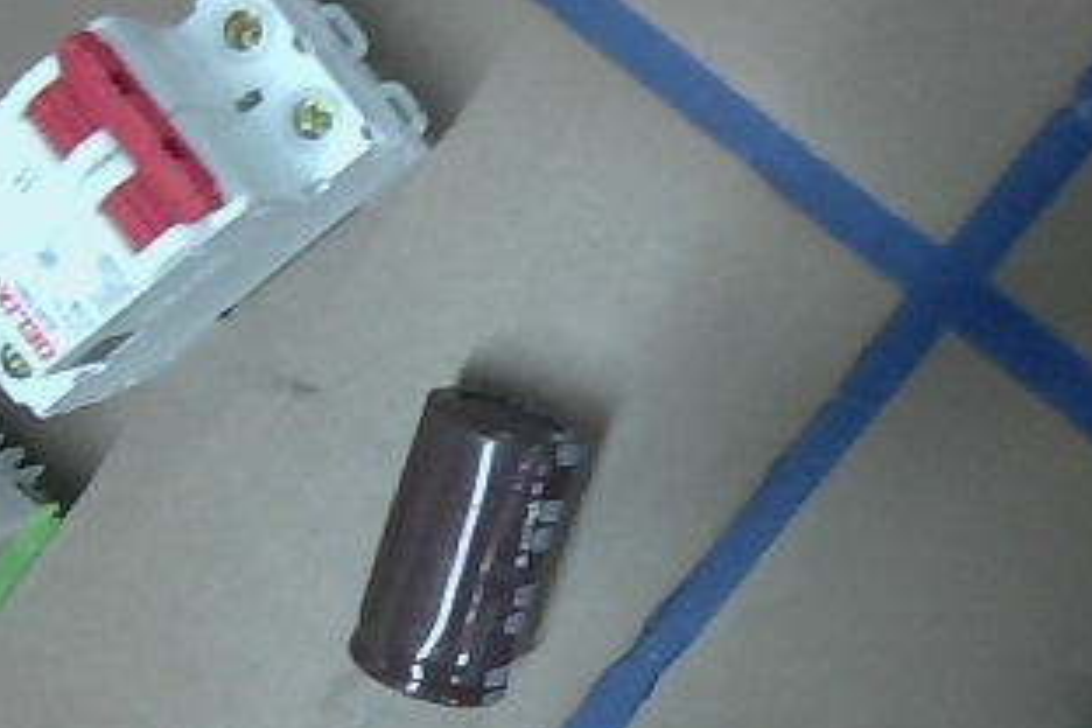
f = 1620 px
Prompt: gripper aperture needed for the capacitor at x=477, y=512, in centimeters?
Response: I'd say 3.0 cm.

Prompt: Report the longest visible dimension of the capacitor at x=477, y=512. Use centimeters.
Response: I make the capacitor at x=477, y=512 about 5.5 cm.

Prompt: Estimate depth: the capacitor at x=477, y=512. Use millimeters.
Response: I'd estimate 278 mm.

